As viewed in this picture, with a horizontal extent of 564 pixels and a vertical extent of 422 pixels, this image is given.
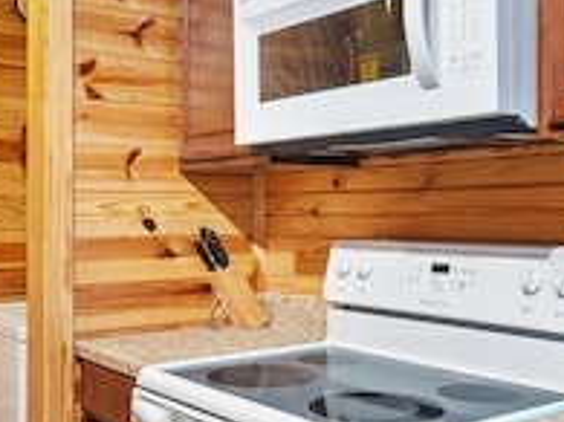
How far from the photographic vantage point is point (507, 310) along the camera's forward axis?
1.64 metres

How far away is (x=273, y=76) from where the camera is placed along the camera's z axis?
1.84 meters

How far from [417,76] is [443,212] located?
0.56m

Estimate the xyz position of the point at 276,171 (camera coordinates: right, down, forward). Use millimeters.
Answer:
(-23, -112, 2416)

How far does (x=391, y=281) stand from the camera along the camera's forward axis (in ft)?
6.22

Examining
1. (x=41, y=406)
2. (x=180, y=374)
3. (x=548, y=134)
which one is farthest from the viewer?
(x=41, y=406)

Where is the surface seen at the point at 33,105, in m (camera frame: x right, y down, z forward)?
(-0.65, -0.27, 2.10)

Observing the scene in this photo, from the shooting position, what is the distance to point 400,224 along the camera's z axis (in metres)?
2.05

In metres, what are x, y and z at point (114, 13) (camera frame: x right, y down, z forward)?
(-0.45, -0.52, 2.17)

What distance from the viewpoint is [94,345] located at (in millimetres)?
2046

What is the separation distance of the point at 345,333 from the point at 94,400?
25.4 inches

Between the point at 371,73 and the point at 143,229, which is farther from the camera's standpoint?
the point at 143,229

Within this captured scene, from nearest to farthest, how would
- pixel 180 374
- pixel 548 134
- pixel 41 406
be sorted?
pixel 548 134 < pixel 180 374 < pixel 41 406

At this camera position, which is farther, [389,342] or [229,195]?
[229,195]

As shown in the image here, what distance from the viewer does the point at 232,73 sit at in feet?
6.70

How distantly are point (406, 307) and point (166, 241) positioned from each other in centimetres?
74

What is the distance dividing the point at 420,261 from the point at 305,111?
43cm

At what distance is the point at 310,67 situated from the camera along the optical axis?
68.7 inches

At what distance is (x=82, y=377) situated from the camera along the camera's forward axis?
2.07 metres

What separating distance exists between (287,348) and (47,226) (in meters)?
0.68

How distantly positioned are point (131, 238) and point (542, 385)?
1121 millimetres

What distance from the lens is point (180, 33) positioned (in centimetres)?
227

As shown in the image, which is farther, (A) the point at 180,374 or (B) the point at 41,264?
(B) the point at 41,264
